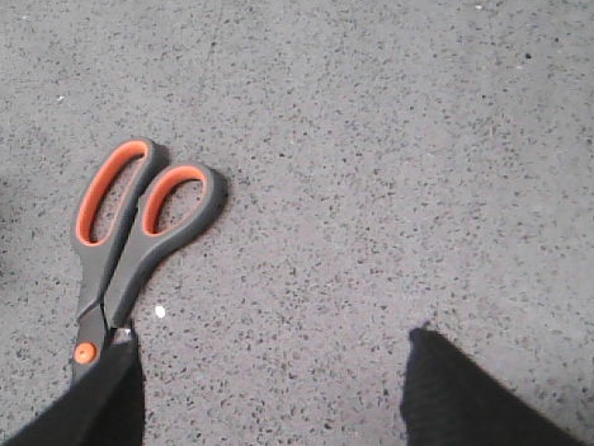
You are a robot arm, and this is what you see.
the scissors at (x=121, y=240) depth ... 12.3 inches.
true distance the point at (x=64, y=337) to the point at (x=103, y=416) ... 9.3 inches.
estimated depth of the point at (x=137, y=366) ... 4.2 inches.
